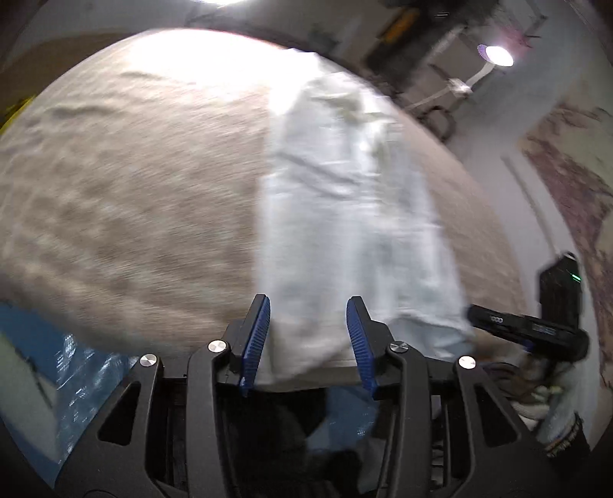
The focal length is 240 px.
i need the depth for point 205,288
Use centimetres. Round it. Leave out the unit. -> 14
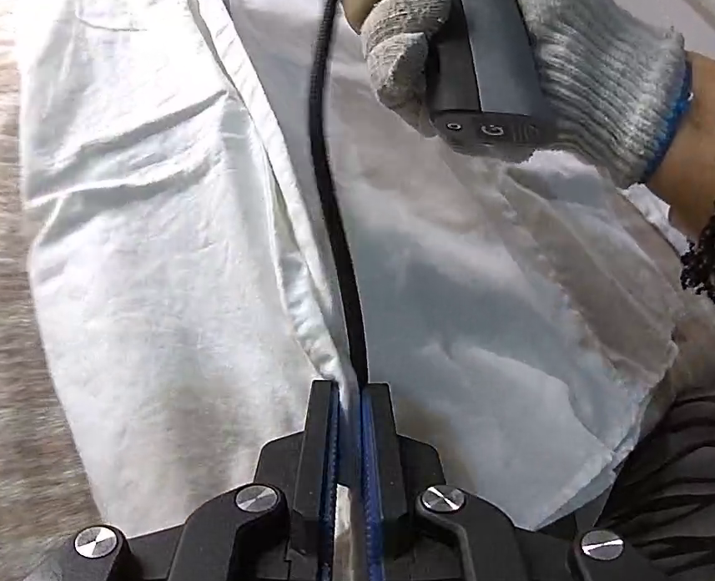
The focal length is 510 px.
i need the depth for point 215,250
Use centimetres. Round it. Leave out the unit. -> 17
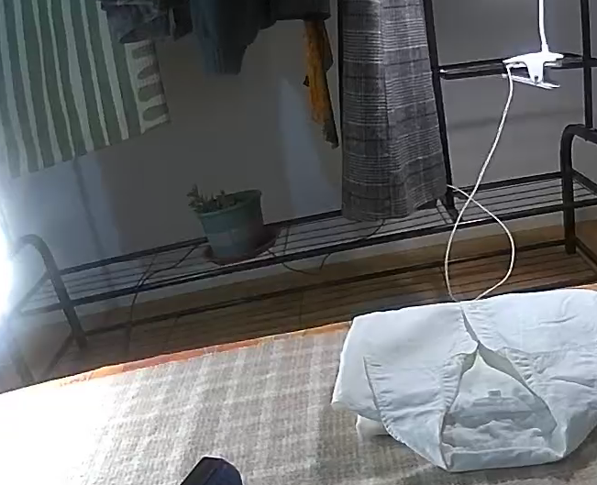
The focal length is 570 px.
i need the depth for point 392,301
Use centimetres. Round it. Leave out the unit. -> 140
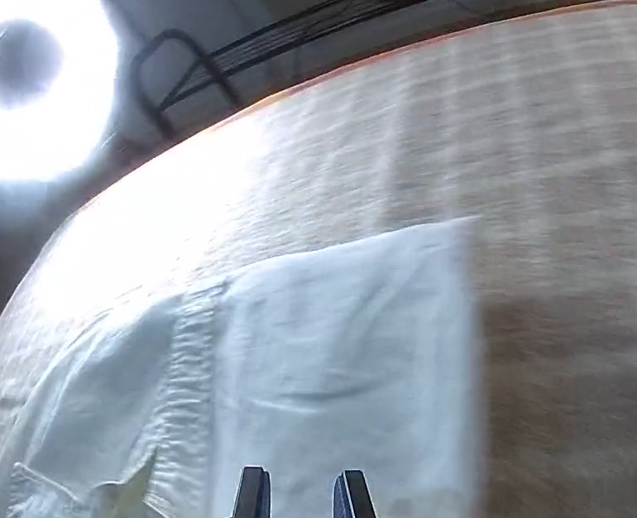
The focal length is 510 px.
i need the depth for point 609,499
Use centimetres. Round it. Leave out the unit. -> 12
